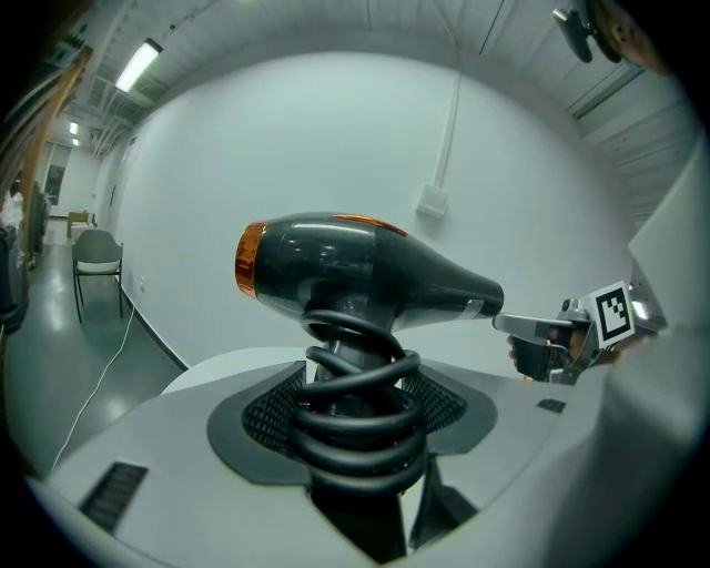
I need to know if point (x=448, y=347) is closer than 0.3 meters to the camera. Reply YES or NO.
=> NO
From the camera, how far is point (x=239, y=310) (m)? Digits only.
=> 0.644
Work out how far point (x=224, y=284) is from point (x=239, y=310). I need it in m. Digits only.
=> 0.135
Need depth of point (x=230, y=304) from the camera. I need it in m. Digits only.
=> 0.648
